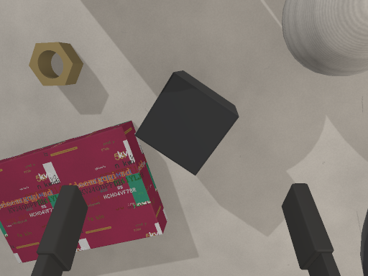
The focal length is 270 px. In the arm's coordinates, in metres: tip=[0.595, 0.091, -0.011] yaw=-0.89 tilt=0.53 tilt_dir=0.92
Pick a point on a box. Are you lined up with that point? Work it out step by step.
Box: at (100, 182)
Where the gripper would land: (191, 172)
Error right in the picture ≈ -0.061 m
Error up in the picture ≈ -0.018 m
Picture right, in the arm's axes = (cos(yaw), sin(yaw)) = (cos(-0.89), sin(-0.89)) = (0.629, -0.777)
Picture up, in the arm's axes = (-sin(yaw), cos(yaw)) = (0.777, 0.629)
Move = error right × picture right + error up × picture up = -0.061 × (0.629, -0.777) + (-0.018) × (0.777, 0.629) = (-0.052, 0.036) m
Goal = tip + move = (0.595, 0.091) + (-0.052, 0.036) = (0.543, 0.127) m
Distance to move = √((-0.052)² + 0.036²) = 0.063 m
Lined up (within 0.02 m)? 0.063 ≥ 0.02, so no
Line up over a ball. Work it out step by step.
Ball: at (328, 35)
Where the gripper would land: (191, 172)
Error right in the picture ≈ 0.057 m
Error up in the picture ≈ 0.067 m
Picture right, in the arm's axes = (cos(yaw), sin(yaw)) = (cos(-0.89), sin(-0.89)) = (0.629, -0.777)
Picture up, in the arm's axes = (-sin(yaw), cos(yaw)) = (0.777, 0.629)
Move = error right × picture right + error up × picture up = 0.057 × (0.629, -0.777) + 0.067 × (0.777, 0.629) = (0.088, -0.002) m
Goal = tip + move = (0.595, 0.091) + (0.088, -0.002) = (0.683, 0.089) m
Distance to move = √(0.088² + (-0.002)²) = 0.088 m
Already lined up (within 0.02 m)? 0.088 ≥ 0.02, so no
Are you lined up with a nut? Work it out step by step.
Nut: at (45, 66)
Where the gripper would land: (191, 172)
Error right in the picture ≈ -0.098 m
Error up in the picture ≈ 0.055 m
Picture right, in the arm's axes = (cos(yaw), sin(yaw)) = (cos(-0.89), sin(-0.89)) = (0.629, -0.777)
Picture up, in the arm's axes = (-sin(yaw), cos(yaw)) = (0.777, 0.629)
Move = error right × picture right + error up × picture up = -0.098 × (0.629, -0.777) + 0.055 × (0.777, 0.629) = (-0.019, 0.111) m
Goal = tip + move = (0.595, 0.091) + (-0.019, 0.111) = (0.576, 0.202) m
Distance to move = √((-0.019)² + 0.111²) = 0.113 m
Lined up (within 0.02 m)? 0.113 ≥ 0.02, so no
